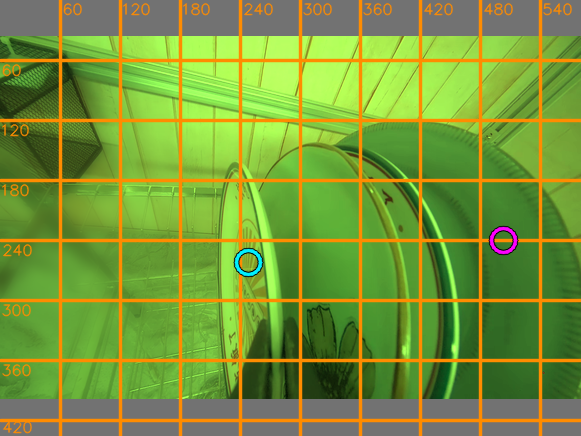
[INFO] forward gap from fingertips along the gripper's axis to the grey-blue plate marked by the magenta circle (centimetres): 1.9
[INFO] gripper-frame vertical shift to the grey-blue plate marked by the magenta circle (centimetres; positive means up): 3.3
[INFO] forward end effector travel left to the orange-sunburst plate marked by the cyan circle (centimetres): 6.7
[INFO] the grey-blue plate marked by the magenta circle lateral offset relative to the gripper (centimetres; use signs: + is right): 11.1
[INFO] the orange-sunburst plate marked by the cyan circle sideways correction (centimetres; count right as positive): -2.1
